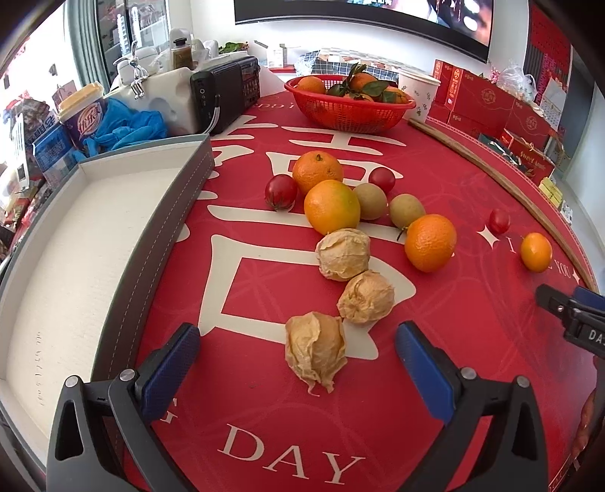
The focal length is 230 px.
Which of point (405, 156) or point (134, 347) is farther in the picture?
point (405, 156)

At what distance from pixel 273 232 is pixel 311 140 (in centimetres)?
14.0

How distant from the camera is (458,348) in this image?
0.10 metres

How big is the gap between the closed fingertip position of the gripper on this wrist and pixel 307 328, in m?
0.04

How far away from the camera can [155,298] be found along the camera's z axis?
12.4 cm

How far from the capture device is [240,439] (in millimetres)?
82

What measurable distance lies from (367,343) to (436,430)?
6.5 cm

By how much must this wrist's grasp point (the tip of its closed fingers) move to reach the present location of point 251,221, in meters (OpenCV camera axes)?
(-0.031, -0.060, 0.027)

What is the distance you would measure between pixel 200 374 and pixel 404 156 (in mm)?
264

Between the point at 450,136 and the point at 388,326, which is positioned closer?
the point at 388,326

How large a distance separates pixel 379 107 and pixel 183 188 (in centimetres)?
20.0

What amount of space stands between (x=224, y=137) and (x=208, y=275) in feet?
0.64

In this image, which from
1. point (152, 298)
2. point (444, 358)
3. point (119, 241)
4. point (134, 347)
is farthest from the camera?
point (119, 241)

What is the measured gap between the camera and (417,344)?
3.31 inches

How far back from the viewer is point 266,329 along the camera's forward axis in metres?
0.12

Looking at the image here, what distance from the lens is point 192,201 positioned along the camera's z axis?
0.17 metres

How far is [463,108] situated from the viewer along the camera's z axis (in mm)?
826

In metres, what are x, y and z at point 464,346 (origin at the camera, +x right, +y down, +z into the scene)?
(0.098, 0.051, 0.103)

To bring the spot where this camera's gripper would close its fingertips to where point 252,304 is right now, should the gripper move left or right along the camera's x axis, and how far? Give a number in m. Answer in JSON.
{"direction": "left", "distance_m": 0.024}

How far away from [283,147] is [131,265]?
18.5cm

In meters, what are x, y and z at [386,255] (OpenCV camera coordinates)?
(0.057, -0.002, 0.141)

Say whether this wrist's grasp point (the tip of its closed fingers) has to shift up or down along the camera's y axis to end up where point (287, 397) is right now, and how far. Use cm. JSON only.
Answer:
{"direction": "down", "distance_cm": 3.0}

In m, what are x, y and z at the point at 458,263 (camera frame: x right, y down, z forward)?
(0.114, 0.004, 0.136)

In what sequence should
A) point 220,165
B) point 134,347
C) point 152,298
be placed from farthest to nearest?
1. point 220,165
2. point 152,298
3. point 134,347

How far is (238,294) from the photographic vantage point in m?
0.13

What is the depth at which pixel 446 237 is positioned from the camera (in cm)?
10.9

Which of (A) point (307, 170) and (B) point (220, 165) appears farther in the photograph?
(B) point (220, 165)
